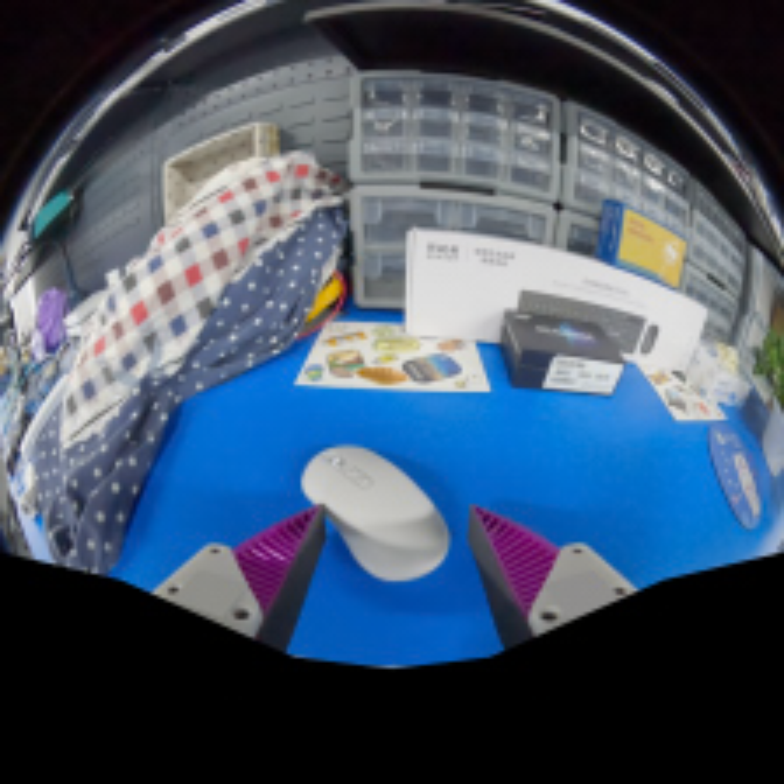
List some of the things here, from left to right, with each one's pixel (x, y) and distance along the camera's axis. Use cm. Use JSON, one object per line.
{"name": "checkered cloth", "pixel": [148, 320], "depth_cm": 22.9}
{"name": "sticker sheet", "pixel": [344, 355], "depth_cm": 36.4}
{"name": "clear plastic drawer cabinet", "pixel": [379, 215], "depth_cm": 35.9}
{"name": "small black box", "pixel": [540, 351], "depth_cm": 28.9}
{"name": "clear plastic drawer cabinet", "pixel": [575, 232], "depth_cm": 32.8}

